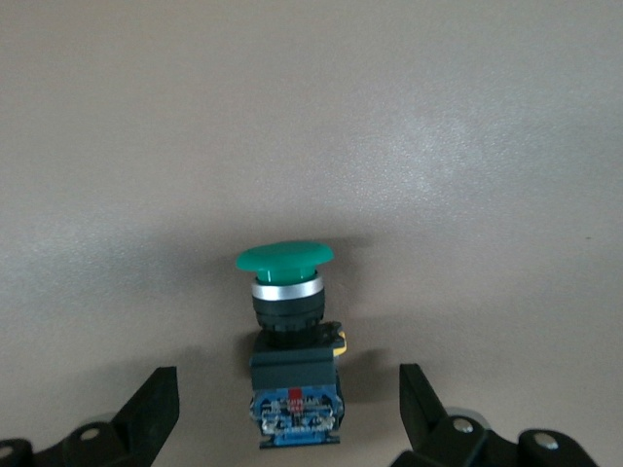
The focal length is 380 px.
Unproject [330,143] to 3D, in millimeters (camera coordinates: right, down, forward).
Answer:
(7, -40, 165)

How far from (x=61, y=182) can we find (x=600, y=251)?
0.798 ft

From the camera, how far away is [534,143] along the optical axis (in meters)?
0.160

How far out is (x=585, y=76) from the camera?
0.517 feet

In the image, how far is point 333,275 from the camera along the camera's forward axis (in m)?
0.169

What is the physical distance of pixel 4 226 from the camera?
0.175m

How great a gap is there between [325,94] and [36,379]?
192 mm

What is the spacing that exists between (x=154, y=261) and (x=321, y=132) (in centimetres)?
9.6

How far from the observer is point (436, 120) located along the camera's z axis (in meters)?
0.162

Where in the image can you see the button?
[289,321]

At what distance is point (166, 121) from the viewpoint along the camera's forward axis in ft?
0.551

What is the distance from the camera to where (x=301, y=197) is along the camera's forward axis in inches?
6.59

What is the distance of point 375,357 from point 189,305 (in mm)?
88

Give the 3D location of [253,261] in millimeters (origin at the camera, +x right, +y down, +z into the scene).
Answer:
(-24, 11, 153)

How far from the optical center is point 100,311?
0.176m
